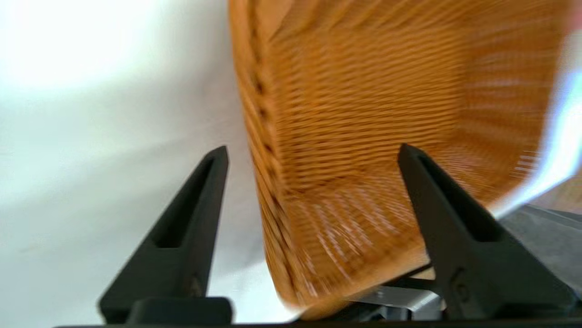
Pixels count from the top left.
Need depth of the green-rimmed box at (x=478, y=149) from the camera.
No green-rimmed box in view, so I can't say.
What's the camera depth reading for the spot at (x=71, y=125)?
167 millimetres.
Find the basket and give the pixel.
(x=363, y=114)
